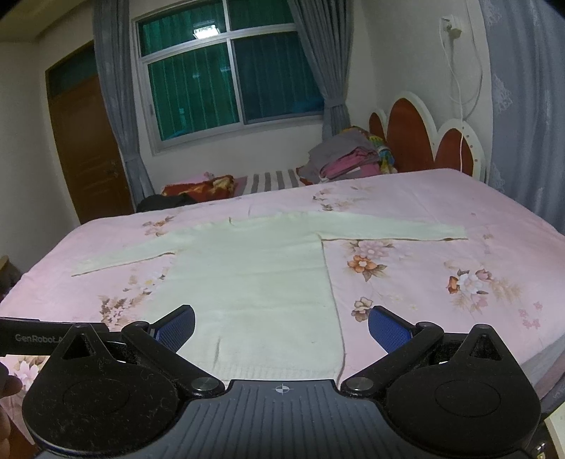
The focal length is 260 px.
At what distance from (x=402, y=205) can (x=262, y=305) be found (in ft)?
1.650

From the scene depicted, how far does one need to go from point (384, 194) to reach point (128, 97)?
2168 mm

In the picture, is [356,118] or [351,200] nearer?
[351,200]

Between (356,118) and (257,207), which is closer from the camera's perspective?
(257,207)

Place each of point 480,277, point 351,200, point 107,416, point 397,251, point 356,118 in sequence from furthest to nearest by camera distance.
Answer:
point 356,118 > point 351,200 > point 397,251 > point 480,277 > point 107,416

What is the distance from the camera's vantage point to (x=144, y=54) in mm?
1670

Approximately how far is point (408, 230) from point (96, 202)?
2.689 m

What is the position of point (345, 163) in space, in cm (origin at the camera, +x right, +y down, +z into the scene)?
(42.4, -50.6, 158.8)

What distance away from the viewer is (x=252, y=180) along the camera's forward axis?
2.039m

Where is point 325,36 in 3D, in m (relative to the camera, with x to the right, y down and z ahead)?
(0.375, -1.671, 1.605)

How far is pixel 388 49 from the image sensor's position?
1.412 m

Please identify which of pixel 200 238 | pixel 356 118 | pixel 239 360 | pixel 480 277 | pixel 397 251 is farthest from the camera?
pixel 356 118

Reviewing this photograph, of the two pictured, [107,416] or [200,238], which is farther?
[200,238]

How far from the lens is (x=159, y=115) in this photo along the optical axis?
1968 millimetres

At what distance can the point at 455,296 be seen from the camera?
366mm

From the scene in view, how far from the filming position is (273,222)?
27.94 inches

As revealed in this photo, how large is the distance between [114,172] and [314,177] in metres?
1.812

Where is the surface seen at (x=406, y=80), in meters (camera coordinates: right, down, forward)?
(0.845, -1.072, 1.330)

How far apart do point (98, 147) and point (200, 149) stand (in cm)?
103.3

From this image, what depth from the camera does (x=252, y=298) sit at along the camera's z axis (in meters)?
0.454

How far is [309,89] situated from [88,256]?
206.0cm

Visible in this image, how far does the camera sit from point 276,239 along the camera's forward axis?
0.623m

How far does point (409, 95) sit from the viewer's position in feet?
4.050
